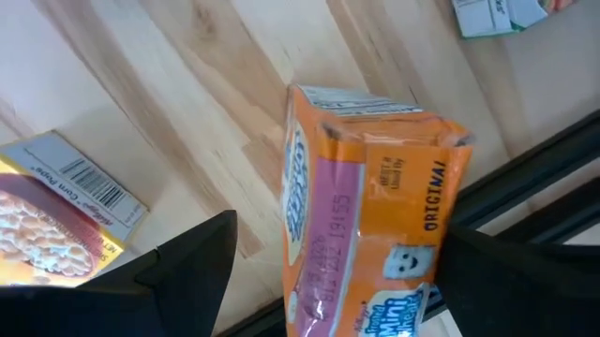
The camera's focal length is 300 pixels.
How far forward until the jaws are level with the yellow cereal box located at (x=71, y=215)? Reply in plain English.
The forward offset of the yellow cereal box located at (x=71, y=215) from the gripper's fingertips along the tool axis is 33 millimeters.
How far left or right of the fingertips is the yellow cereal box located at (x=71, y=215)? Reply in plain English.
The horizontal offset in the image from the tool tip to the yellow cereal box located at (x=71, y=215) is 122 millimeters left.
